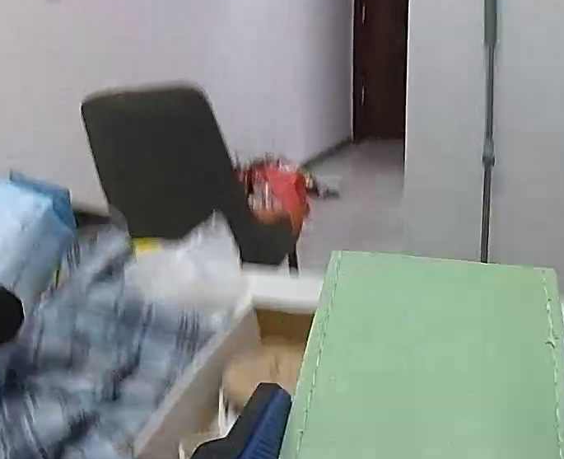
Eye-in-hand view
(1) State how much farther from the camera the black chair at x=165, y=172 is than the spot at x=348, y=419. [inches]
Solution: By about 38.1in.
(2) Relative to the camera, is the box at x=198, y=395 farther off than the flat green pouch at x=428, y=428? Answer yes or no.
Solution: yes
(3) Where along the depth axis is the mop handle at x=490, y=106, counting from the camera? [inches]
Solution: Roughly 49.1in from the viewpoint.
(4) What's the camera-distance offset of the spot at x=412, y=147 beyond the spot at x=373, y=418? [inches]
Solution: Looks like 51.5in.
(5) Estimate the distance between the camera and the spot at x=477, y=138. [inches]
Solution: The camera is 51.5in from the spot at x=477, y=138.
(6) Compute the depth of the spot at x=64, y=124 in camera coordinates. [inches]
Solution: Estimated at 71.2in.
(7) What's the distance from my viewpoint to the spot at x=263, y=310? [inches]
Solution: Close to 16.5in.
